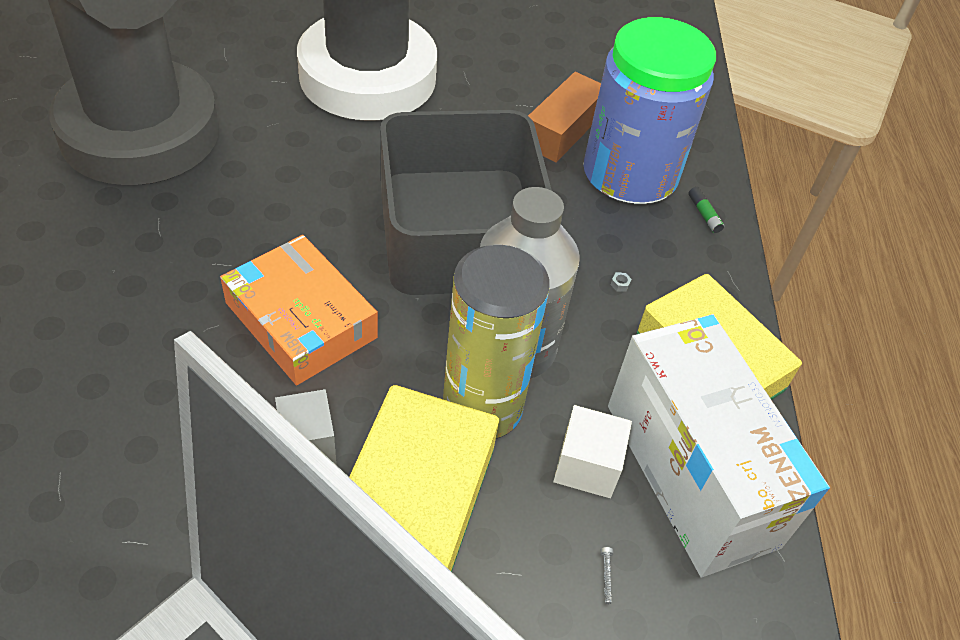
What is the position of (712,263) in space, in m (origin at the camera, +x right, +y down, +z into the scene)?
(0.180, -0.044, 0.701)

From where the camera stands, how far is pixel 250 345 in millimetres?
618

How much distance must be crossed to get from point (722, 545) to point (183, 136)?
486 mm

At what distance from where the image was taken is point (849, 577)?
1.567m

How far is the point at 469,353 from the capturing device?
0.516 m

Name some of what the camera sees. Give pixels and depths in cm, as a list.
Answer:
- can (495,331): 49.3 cm
- box (300,308): 60.3 cm

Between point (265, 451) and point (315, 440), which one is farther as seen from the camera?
point (315, 440)

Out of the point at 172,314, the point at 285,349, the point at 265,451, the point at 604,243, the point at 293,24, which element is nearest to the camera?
the point at 265,451

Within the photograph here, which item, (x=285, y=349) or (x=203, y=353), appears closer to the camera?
(x=203, y=353)

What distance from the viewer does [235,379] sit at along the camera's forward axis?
0.360 m

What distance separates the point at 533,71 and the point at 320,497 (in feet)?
1.920

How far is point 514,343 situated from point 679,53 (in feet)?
0.928

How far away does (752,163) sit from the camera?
2.234m

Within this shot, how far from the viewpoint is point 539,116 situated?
749mm

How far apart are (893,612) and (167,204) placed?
54.61 inches

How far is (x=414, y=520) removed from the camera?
50.3cm

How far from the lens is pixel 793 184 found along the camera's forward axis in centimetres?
219.8

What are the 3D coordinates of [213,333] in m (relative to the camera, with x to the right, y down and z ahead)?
(-0.182, 0.009, 0.621)
